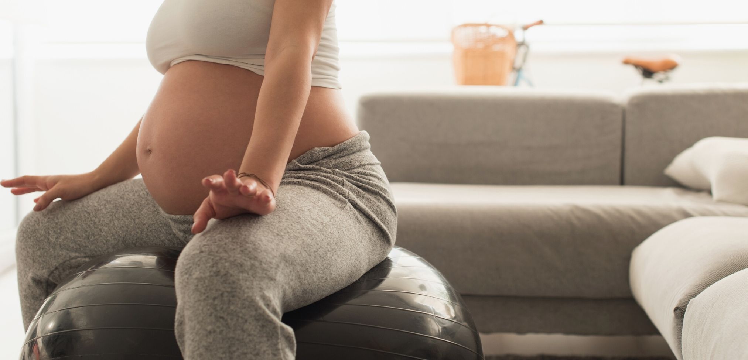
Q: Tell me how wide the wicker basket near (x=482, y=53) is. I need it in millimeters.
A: Probably around 275 millimeters.
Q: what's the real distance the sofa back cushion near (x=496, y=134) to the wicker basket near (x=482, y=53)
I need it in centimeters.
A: Estimated: 55.7 centimeters.
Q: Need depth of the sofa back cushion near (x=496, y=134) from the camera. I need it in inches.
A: It's roughly 109.9 inches from the lens.
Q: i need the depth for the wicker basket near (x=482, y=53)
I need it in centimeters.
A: The camera is 321.0 centimeters from the wicker basket near (x=482, y=53).
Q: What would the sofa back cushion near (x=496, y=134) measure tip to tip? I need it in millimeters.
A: Around 954 millimeters, longest side.
